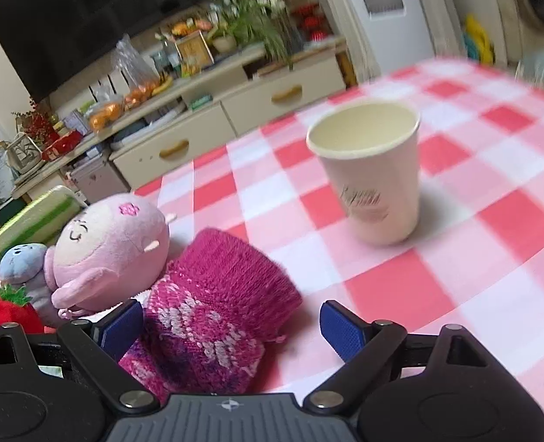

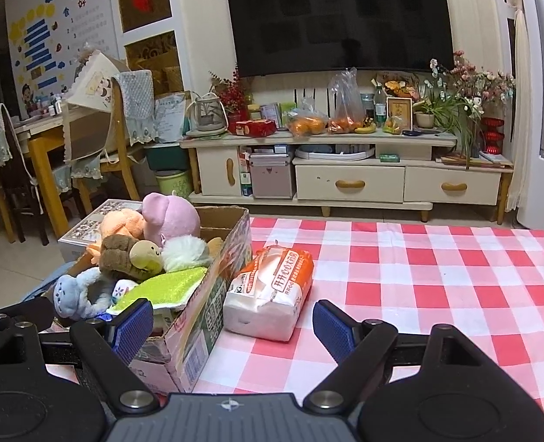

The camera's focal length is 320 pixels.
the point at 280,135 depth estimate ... 1549 mm
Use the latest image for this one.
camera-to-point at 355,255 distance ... 577 mm
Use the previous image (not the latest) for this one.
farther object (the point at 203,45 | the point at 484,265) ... the point at 203,45
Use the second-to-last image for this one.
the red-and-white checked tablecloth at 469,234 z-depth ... 264 mm
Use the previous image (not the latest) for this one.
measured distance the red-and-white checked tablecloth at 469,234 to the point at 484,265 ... 38 mm
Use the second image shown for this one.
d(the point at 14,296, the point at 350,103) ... 1907 mm
